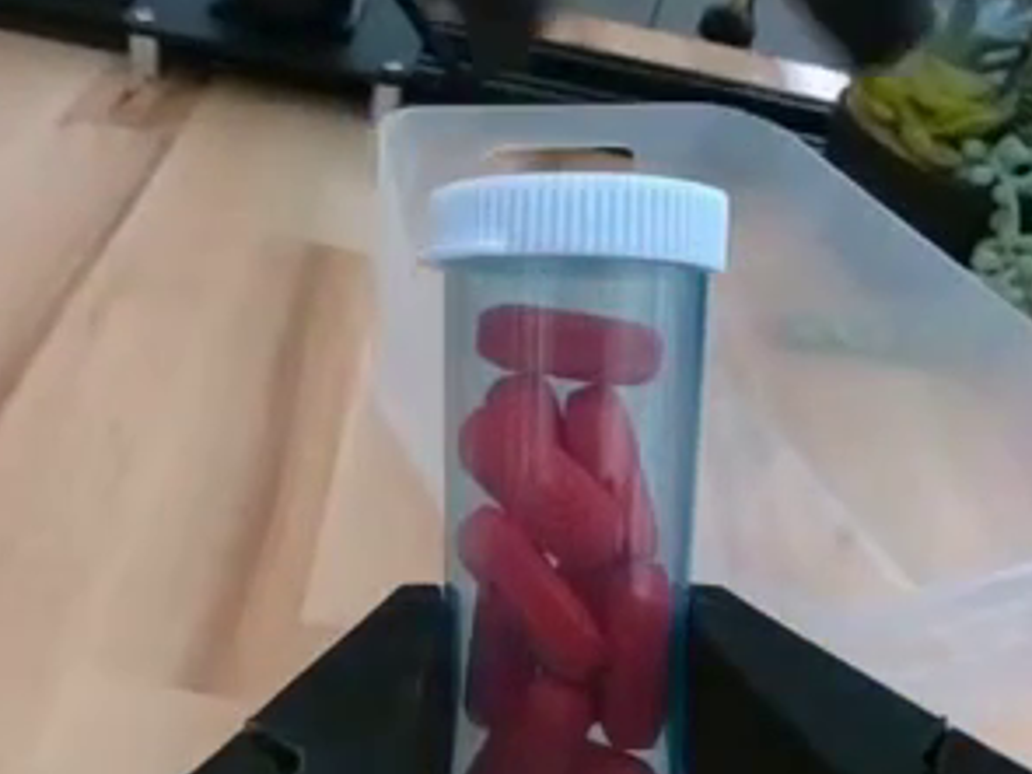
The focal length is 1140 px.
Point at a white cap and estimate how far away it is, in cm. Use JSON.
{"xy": [522, 215], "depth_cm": 9.5}
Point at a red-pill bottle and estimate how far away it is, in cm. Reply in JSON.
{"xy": [578, 253], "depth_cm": 9.4}
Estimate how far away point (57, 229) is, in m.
0.390
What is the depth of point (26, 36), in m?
0.503
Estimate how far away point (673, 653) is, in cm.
10.0
